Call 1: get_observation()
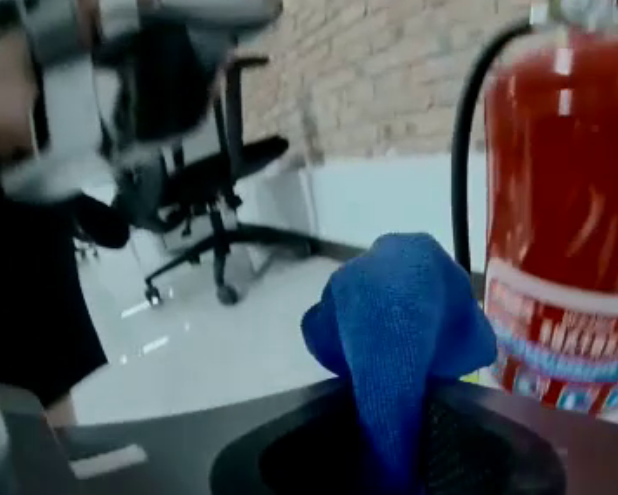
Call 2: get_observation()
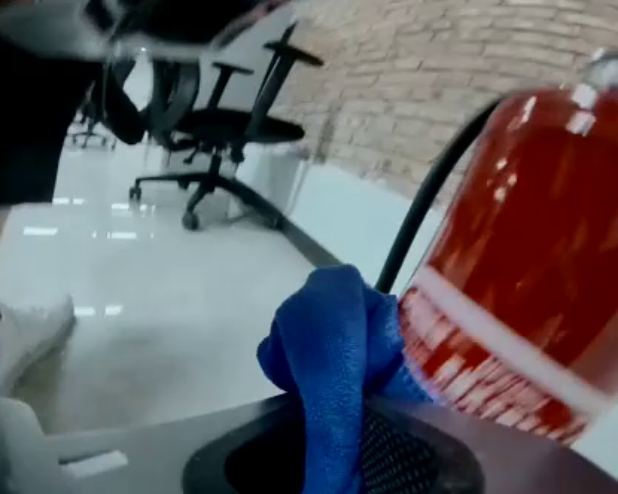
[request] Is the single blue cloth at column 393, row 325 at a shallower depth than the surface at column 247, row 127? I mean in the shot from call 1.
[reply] yes
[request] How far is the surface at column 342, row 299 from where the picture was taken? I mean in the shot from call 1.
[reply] 9.8 cm
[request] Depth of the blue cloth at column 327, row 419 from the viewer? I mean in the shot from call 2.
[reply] 7.3 cm
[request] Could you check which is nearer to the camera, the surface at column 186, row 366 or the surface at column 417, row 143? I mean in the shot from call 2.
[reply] the surface at column 186, row 366
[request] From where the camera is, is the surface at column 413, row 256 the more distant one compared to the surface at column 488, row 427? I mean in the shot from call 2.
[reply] yes
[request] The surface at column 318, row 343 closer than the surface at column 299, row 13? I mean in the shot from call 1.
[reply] yes
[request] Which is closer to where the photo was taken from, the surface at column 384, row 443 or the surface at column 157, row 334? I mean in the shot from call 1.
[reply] the surface at column 384, row 443
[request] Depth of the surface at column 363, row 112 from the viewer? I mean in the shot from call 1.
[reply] 69.8 cm
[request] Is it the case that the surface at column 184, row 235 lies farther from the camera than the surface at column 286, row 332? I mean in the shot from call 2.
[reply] yes
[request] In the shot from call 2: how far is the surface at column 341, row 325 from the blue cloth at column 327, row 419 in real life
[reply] 4.0 cm
